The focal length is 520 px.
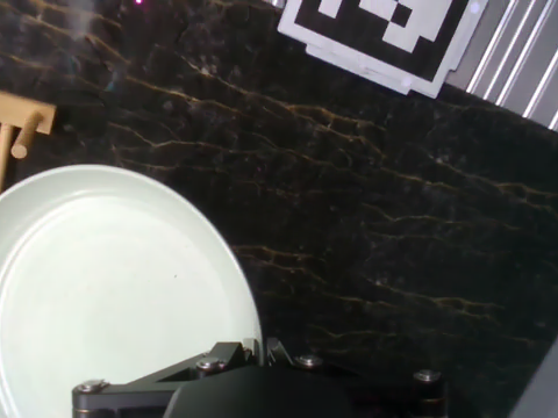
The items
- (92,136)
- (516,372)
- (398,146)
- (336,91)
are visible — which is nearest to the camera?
(92,136)

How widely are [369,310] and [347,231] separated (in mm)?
105

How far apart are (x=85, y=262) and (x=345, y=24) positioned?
1.066 feet

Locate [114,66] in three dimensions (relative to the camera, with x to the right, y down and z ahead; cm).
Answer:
(-13.1, -11.4, 41.7)

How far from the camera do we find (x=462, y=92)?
51.8 cm

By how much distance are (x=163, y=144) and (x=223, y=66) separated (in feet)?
0.276

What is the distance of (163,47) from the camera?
1.384 feet

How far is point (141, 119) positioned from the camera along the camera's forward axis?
0.437m

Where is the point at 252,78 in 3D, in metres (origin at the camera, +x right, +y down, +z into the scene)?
(-0.023, -0.113, 0.452)

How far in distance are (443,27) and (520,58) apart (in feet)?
0.323

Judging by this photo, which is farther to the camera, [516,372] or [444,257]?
[516,372]

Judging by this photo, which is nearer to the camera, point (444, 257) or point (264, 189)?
point (264, 189)

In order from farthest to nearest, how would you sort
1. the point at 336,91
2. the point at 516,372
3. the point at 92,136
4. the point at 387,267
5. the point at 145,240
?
the point at 516,372, the point at 387,267, the point at 336,91, the point at 92,136, the point at 145,240

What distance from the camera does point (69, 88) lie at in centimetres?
41.2

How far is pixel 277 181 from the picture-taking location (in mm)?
495

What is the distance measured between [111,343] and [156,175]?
0.828 feet

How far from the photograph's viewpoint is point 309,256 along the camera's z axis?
53.6cm

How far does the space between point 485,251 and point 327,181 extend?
0.221 meters

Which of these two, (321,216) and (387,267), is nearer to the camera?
(321,216)

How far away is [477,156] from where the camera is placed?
551 millimetres

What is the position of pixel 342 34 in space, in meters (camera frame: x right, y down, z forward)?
(0.055, -0.152, 0.456)

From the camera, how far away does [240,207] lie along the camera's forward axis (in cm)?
49.3

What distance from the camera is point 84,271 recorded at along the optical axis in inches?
8.81
